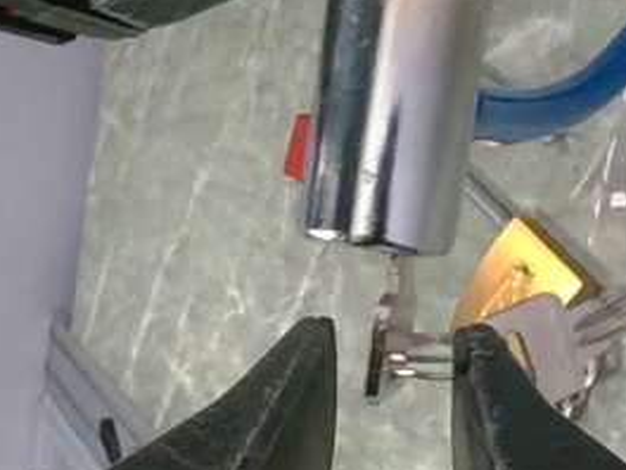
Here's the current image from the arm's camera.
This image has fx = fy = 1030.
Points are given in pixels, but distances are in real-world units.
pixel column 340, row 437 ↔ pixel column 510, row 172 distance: 17.4 centimetres
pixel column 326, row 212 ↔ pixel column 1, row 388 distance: 75.5 centimetres
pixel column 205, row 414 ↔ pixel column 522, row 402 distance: 3.3 centimetres
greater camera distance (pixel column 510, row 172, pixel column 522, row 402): pixel column 510, row 172
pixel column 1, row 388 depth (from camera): 85.5 centimetres
